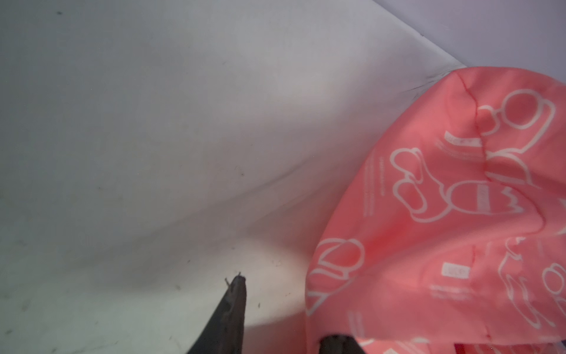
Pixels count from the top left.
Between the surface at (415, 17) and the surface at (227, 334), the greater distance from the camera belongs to the surface at (415, 17).
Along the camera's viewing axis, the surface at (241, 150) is thirteen centimetres out.
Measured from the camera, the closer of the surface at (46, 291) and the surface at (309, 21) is the surface at (46, 291).
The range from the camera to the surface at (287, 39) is fifteen centimetres.
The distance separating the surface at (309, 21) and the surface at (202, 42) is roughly nine centimetres.
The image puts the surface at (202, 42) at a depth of thirteen centimetres.
